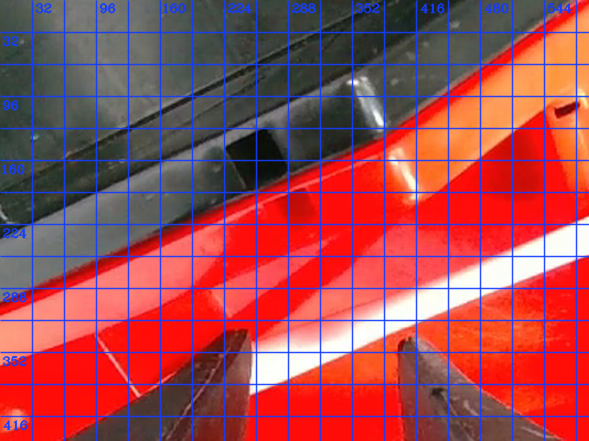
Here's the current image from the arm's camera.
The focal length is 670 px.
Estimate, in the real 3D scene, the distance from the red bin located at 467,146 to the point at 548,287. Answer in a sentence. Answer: The red bin located at 467,146 and the point at 548,287 sit about 9cm from each other.
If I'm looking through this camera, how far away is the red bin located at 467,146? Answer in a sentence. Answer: The red bin located at 467,146 appears at a camera distance of 9cm.
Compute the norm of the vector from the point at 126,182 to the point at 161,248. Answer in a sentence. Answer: The actual distance between the point at 126,182 and the point at 161,248 is close to 1cm.
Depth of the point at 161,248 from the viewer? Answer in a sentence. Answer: The point at 161,248 lies at roughly 10cm from the camera.
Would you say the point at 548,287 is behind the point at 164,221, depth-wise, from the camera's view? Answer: yep
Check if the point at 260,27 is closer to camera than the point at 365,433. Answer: yep
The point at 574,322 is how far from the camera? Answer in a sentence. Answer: The camera is separated from the point at 574,322 by 17cm.
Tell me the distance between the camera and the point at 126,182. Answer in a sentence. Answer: Relative to the camera, the point at 126,182 sits at a depth of 10cm.
